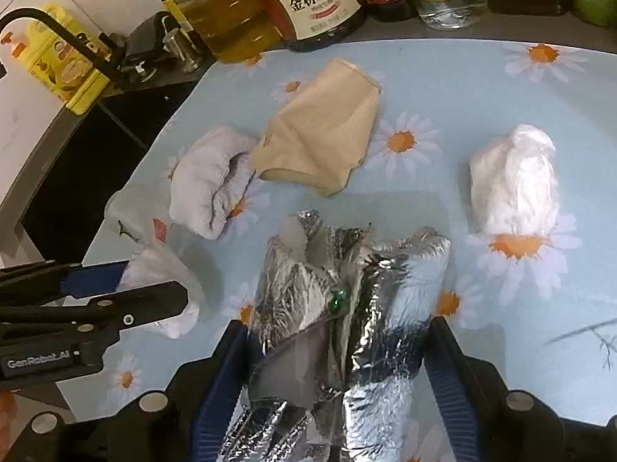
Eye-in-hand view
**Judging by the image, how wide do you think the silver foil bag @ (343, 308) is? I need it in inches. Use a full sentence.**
The width of the silver foil bag @ (343, 308) is 1.9in.

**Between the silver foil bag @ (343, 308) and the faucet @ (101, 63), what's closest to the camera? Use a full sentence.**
Of the silver foil bag @ (343, 308) and the faucet @ (101, 63), nearest the camera position is the silver foil bag.

